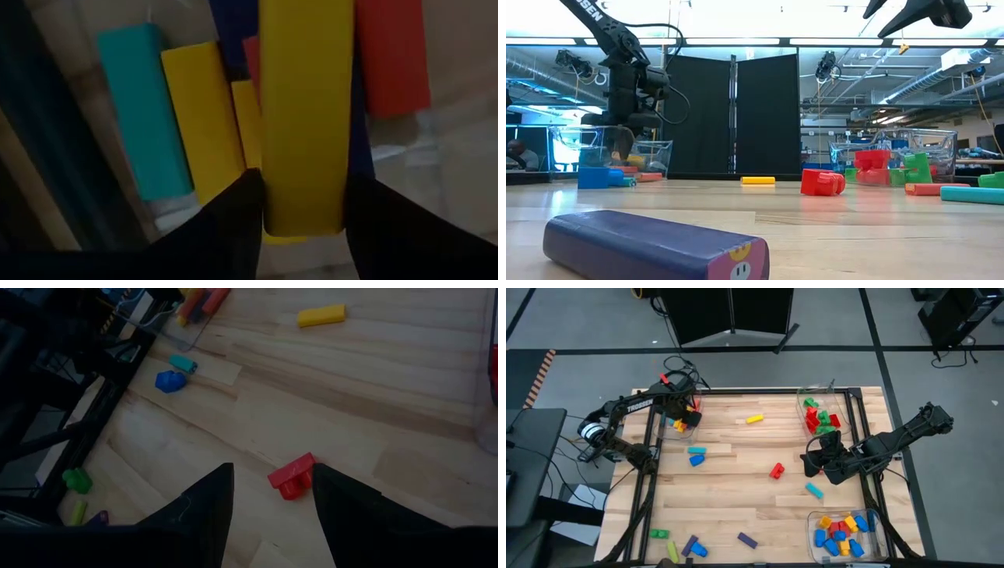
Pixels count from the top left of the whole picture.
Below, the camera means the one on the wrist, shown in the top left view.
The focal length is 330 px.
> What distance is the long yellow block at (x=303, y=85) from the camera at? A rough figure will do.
About 9 cm from the camera.
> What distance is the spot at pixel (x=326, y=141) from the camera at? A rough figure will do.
About 9 cm from the camera.
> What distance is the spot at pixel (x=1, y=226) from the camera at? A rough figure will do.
About 18 cm from the camera.
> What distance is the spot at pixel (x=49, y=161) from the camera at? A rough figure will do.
About 16 cm from the camera.
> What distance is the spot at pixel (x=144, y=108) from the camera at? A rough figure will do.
About 14 cm from the camera.
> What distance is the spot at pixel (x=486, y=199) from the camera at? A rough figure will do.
About 15 cm from the camera.
